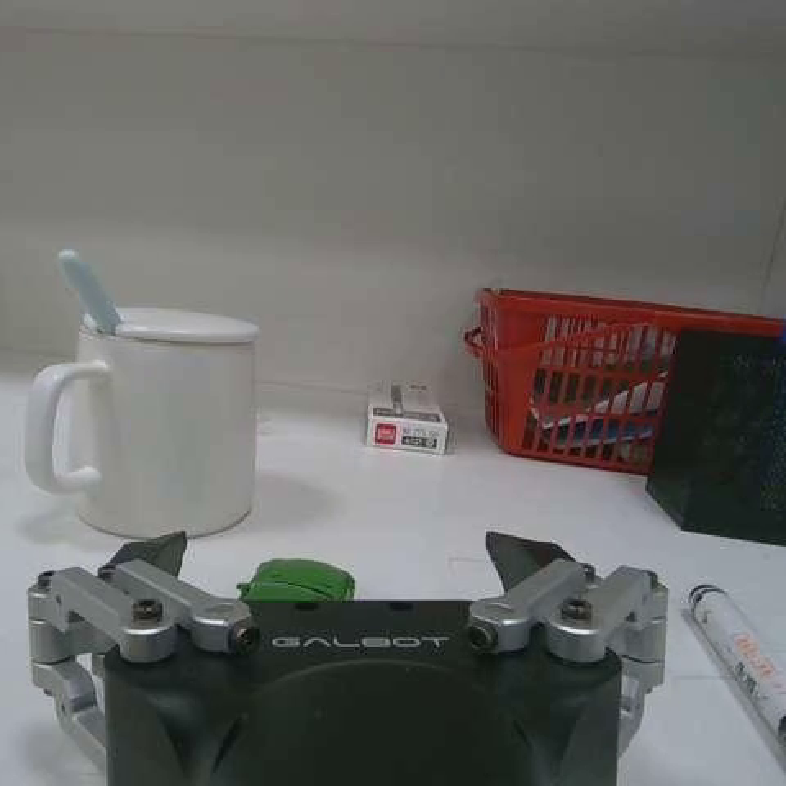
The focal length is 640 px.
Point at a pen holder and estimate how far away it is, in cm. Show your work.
Location: (745, 457)
Edges: (735, 536), (765, 340)
Size in the image = √((765 − 735)² + (536 − 340)²) = 198 px
Actual size ≈ 10.9 cm
Depth = focal length × actual size ÷ size in the image = 640 × 10.9 ÷ 198 = 35.2 cm
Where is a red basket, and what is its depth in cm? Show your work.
Location: (573, 367)
Edges: (606, 467), (626, 301)
Size in the image = √((626 − 606)² + (467 − 301)²) = 167 px
Actual size ≈ 12.0 cm
Depth = focal length × actual size ÷ size in the image = 640 × 12.0 ÷ 167 = 46.0 cm
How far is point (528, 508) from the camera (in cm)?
37.3
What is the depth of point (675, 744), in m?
0.189
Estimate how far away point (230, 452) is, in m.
0.299
